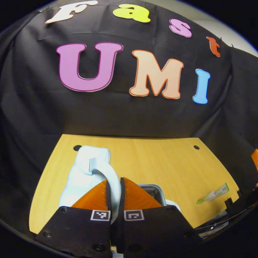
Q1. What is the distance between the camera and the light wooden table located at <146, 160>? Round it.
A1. 59 cm.

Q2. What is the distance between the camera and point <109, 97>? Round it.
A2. 56 cm.

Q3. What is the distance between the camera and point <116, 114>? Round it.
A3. 63 cm.

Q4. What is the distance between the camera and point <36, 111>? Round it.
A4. 51 cm.

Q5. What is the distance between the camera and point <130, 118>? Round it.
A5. 67 cm.

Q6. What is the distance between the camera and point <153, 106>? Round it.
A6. 65 cm.

